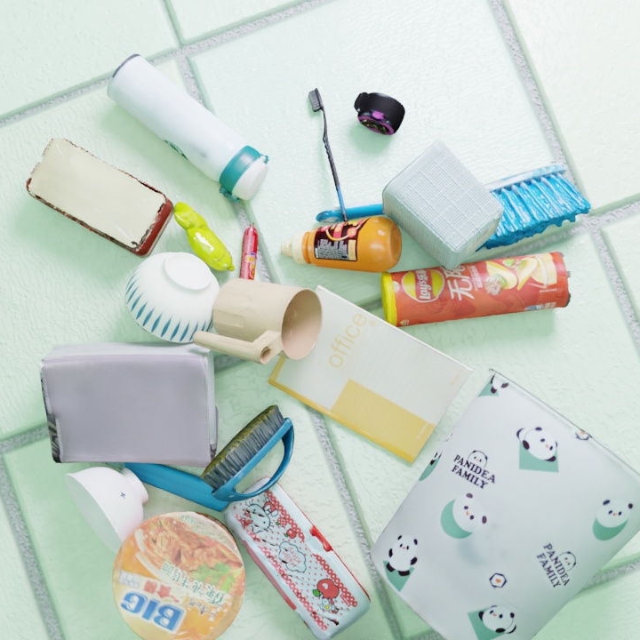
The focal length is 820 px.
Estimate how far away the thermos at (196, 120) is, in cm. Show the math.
Edges: (114, 70), (260, 187)
Actual size across the view ≈ 23.5 cm
Apparent size = √((260 - 114)² + (187 - 70)²) = 187 px
Depth = focal length · actual size / apparent size = 820 · 23.5 / 187 = 103.0 cm
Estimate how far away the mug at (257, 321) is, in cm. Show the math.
Edges: (195, 333), (320, 332)
Actual size across the view ≈ 14.5 cm
Apparent size = √((320 - 195)² + (333 - 332)²) = 125 px
Depth = focal length · actual size / apparent size = 820 · 14.5 / 125 = 95.1 cm
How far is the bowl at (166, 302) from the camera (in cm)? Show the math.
Edges: (124, 295), (217, 295)
Actual size across the view ≈ 11.2 cm
Apparent size = 217 - 124 = 93 px
Depth = focal length · actual size / apparent size = 820 · 11.2 / 93 = 98.8 cm
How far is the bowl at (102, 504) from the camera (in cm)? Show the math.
Edges: (67, 473), (121, 544)
Actual size across the view ≈ 10.6 cm
Apparent size = √((121 - 67)² + (544 - 473)²) = 89 px
Depth = focal length · actual size / apparent size = 820 · 10.6 / 89 = 97.7 cm
